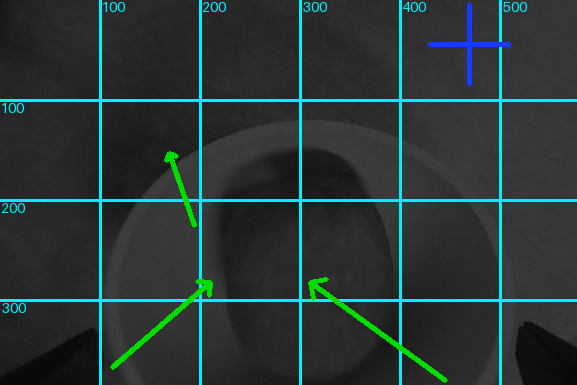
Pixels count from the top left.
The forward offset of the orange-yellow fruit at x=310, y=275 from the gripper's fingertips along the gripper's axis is 2 inches.
